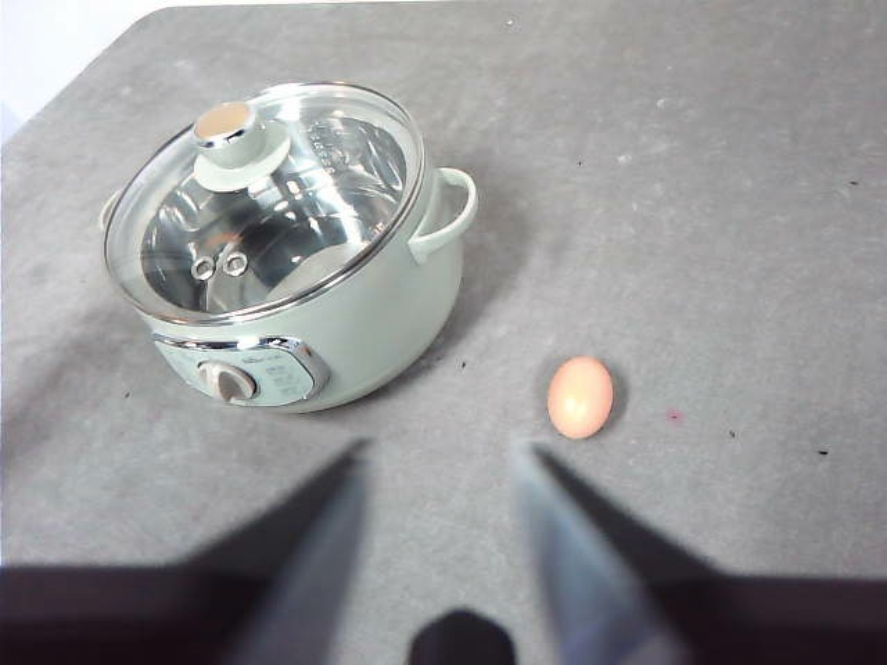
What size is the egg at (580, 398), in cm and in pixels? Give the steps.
True size ≈ 5.6 cm
Endpoints: (580, 356), (580, 438)
Apparent size = 438 - 356 = 82 px
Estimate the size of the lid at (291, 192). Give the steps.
True size ≈ 23.4 cm
Endpoints: (105, 253), (422, 150)
Apparent size = √((422 - 105)² + (253 - 150)²) = 333 px
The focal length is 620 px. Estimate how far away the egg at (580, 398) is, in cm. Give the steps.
Depth = focal length × true size / apparent size = 620 × 5.6 / 82 = 42.3 cm
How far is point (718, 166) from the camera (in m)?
0.543
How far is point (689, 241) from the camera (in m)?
0.505
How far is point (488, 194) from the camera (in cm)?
59.1
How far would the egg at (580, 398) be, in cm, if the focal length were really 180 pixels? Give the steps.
Depth = focal length × true size / apparent size = 180 × 5.6 / 82 = 12.3 cm
